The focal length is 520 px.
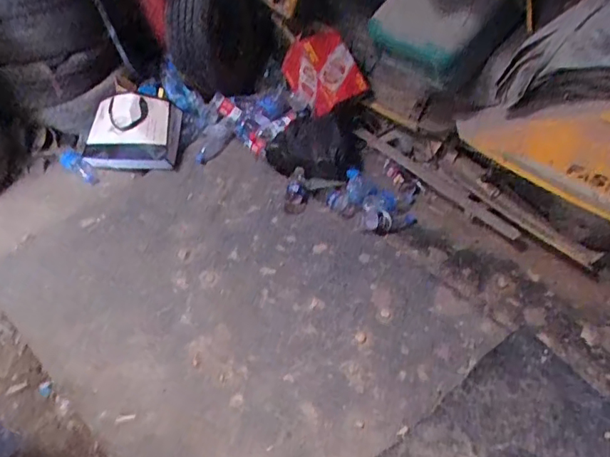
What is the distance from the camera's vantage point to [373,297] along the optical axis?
1516 mm

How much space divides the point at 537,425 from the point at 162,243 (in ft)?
3.575

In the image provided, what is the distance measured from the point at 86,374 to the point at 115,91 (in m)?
0.740

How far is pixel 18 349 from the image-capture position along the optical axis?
53.95 inches

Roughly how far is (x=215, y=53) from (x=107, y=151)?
457 mm

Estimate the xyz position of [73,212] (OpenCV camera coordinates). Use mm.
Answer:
(-679, -47, 1530)

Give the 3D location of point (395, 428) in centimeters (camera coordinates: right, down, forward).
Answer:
(22.8, 50.4, 131.9)

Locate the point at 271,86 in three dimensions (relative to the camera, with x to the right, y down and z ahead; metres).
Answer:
(-0.101, -0.422, 1.553)

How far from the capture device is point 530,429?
48.89 inches

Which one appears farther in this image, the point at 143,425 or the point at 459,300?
the point at 459,300

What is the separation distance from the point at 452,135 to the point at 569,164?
0.463 metres

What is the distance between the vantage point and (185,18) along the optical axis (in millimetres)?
1220

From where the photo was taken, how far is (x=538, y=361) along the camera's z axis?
1312 mm

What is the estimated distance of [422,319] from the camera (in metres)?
1.474

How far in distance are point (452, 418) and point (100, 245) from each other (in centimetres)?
104.8

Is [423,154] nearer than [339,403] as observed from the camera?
No

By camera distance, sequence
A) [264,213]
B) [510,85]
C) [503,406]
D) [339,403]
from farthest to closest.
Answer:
[264,213] → [339,403] → [503,406] → [510,85]

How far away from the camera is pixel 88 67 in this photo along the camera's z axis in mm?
1328

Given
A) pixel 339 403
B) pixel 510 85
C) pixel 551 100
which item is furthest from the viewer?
pixel 339 403

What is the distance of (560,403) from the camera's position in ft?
4.093

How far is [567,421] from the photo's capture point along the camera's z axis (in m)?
1.220

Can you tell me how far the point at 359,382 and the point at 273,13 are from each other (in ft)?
3.276

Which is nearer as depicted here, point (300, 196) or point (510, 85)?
point (510, 85)
